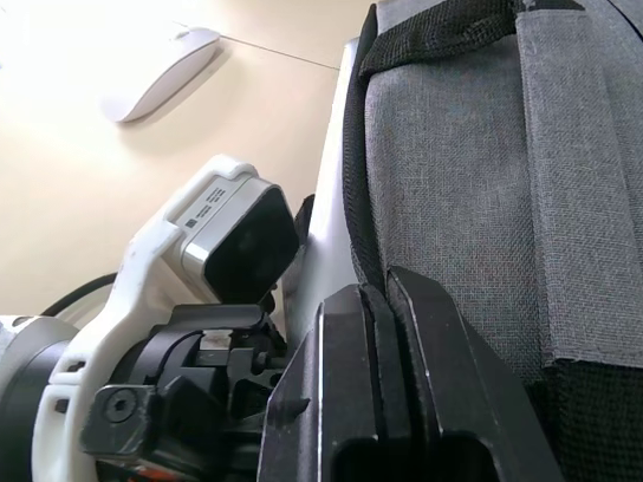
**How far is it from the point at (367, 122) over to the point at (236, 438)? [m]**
~0.088 m.

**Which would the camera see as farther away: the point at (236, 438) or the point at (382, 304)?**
The point at (236, 438).

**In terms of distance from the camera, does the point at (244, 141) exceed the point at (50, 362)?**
Yes.

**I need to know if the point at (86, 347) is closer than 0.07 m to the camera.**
No.

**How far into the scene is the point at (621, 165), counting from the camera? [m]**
~0.102 m.

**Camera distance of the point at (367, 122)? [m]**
~0.130 m.

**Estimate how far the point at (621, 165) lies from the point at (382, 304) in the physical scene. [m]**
~0.068 m.

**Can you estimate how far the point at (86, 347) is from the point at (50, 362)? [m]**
~0.021 m.

